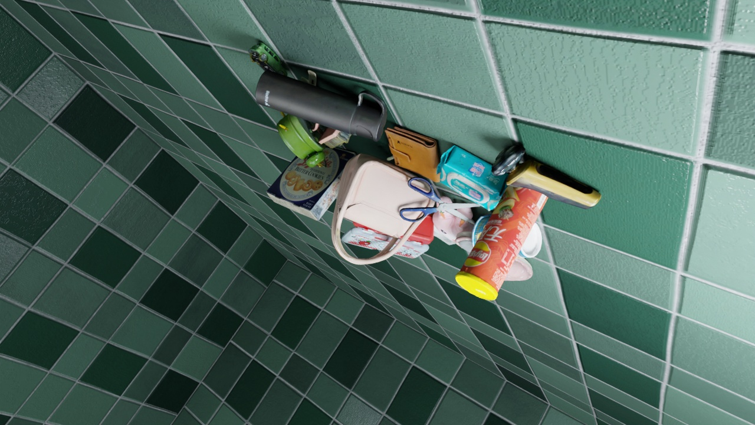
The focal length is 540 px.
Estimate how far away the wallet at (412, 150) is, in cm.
105.9
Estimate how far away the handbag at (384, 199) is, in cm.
116.1
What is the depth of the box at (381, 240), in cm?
126.7
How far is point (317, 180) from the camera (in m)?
1.298
